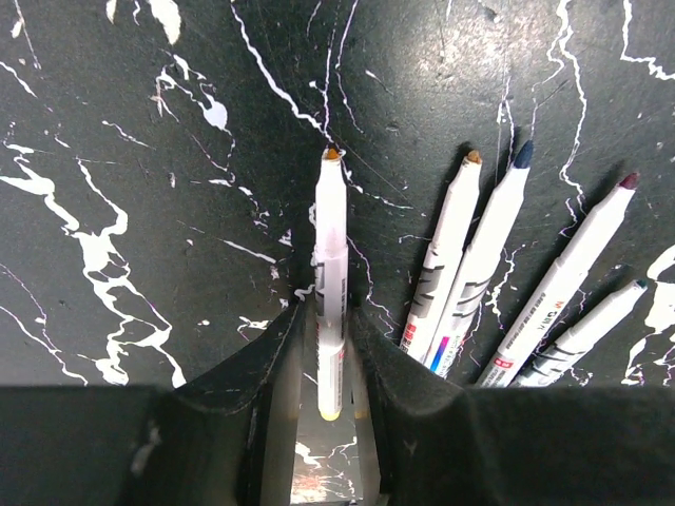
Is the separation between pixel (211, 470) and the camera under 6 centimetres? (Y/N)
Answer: Y
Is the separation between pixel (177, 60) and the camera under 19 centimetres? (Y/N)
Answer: Y
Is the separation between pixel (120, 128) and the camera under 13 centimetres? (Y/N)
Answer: Y
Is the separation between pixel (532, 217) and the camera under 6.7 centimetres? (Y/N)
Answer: N
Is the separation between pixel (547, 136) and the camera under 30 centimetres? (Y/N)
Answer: Y
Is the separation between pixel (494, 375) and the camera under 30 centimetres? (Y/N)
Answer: Y
